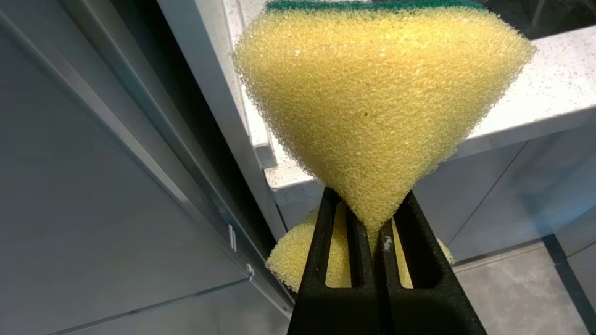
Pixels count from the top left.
Is pixel column 562, row 6 or is pixel column 206, row 198 the farther one from the camera? Answer: Pixel column 562, row 6, it's more distant.
Which of these two is further from the camera: pixel column 86, row 55, pixel column 529, row 284? Answer: Pixel column 529, row 284 is further.
Pixel column 150, row 142 is how far from the camera? Answer: 257 mm from the camera.
depth from camera for pixel column 78, row 21 Answer: Depth: 188 mm.
Tell me how far into the scene pixel column 113, row 9 sits, measured from the camera. Answer: Estimated at 214 mm.
Could you work out the distance between pixel column 78, row 21 and pixel column 206, row 198? Answer: I get 189 mm.
